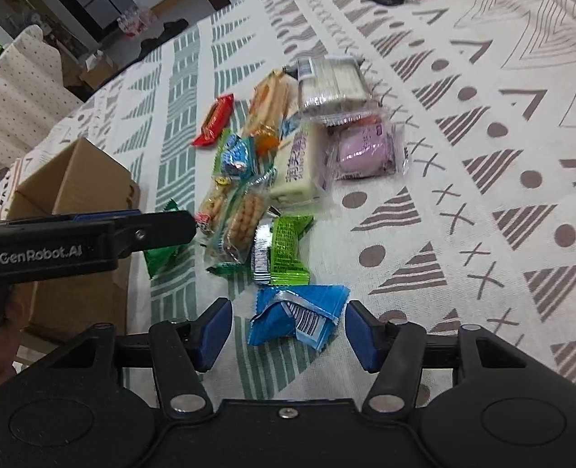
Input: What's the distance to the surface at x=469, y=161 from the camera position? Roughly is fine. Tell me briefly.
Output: Approximately 214 millimeters.
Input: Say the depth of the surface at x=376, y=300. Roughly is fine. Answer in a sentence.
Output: Its depth is about 202 millimeters.
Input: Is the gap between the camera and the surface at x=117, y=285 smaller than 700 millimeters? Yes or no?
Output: yes
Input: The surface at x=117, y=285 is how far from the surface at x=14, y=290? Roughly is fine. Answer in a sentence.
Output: I'd say 157 millimeters.
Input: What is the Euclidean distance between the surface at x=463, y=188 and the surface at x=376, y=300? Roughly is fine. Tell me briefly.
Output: roughly 97 millimeters
